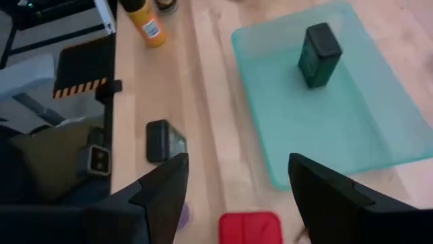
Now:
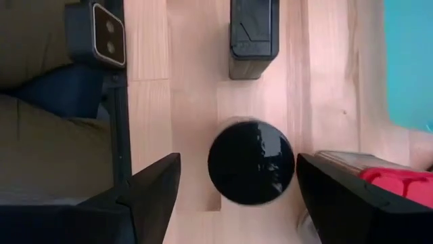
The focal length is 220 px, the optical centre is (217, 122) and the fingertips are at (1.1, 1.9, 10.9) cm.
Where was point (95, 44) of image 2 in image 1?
[90, 165]
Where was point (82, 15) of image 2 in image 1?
[85, 152]
